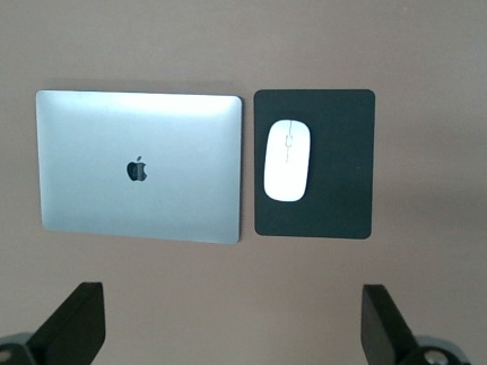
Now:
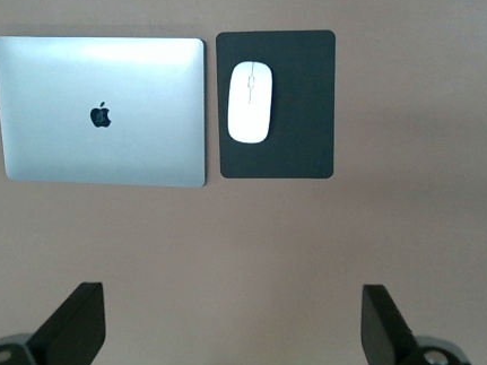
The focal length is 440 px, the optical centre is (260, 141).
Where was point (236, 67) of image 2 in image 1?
[274, 125]
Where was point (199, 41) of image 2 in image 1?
[237, 98]
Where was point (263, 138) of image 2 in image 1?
[300, 197]
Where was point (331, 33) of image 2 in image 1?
[371, 92]
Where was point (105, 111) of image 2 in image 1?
[142, 165]
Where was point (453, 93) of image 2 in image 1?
out of view
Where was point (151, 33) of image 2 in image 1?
[190, 89]
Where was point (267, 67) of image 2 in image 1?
[305, 125]
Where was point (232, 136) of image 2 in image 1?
[267, 193]
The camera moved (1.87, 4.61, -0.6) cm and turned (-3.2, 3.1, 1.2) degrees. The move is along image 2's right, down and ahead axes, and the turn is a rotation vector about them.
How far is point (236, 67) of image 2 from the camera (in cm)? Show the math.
Match in image 1: (274, 125)
Lens distortion: small
With the camera's turn undone = (274, 125) rotated by (3.2, -3.1, -1.2) degrees = (250, 100)
Shift in y = 100 − 67 = 33 px
Pixels from centre = 100 − 141 = -41 px
Depth = (focal length × move down − pixels from centre × move ahead) / shift = (440 × 4.61 − (-41) × (-0.6)) / 33 = (2028.4 − 24.6) / 33 = 2003.8 / 33 = 60.7 cm
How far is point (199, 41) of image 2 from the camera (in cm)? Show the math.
Match in image 1: (237, 98)
Lens distortion: small
With the camera's turn undone = (237, 98) rotated by (3.2, -3.1, -1.2) degrees = (212, 74)
Shift in y = 74 − 41 = 33 px
Pixels from centre = 74 − 141 = -67 px
Depth = (focal length × move down − pixels from centre × move ahead) / shift = (440 × 4.61 − (-67) × (-0.6)) / 33 = (2028.4 − 40.2) / 33 = 1988.2 / 33 = 60.2 cm
